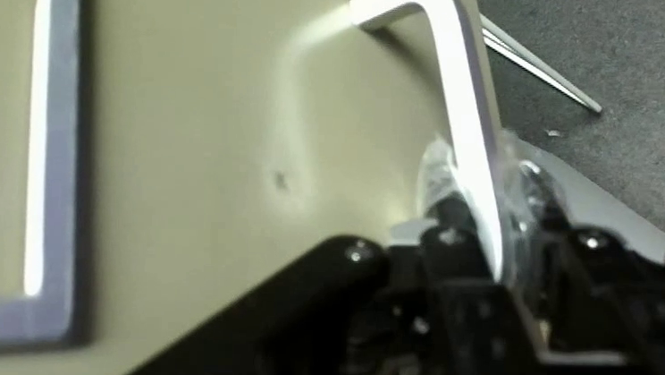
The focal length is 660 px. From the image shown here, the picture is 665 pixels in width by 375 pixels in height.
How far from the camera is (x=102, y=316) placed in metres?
0.14

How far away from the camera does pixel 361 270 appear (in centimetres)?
11.5

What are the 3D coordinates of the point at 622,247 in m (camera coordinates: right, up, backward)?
(0.056, -0.012, -0.126)

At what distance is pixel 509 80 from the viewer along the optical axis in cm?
143.8

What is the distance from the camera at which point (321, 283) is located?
112 millimetres

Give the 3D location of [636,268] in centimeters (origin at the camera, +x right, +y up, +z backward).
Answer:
(5.4, -1.4, -11.6)

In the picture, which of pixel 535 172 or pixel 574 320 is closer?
pixel 574 320

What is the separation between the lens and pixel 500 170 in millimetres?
157

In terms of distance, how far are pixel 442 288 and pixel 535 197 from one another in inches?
2.10

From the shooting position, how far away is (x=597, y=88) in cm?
131.9

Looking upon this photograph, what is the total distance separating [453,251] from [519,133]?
1345 millimetres

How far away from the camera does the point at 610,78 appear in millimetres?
1304

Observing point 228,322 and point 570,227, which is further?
point 570,227

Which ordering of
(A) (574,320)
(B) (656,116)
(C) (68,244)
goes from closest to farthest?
(A) (574,320)
(C) (68,244)
(B) (656,116)

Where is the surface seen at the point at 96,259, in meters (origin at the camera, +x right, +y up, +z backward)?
(-0.052, -0.016, -0.147)

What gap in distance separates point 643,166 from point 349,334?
1.27 m

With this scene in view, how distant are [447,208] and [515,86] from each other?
1.36 meters

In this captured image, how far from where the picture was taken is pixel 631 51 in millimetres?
1287

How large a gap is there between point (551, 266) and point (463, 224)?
19mm

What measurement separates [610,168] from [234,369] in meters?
1.31

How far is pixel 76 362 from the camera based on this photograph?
13.9 centimetres

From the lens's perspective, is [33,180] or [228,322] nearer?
[228,322]

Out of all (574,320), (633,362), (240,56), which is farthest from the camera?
(240,56)
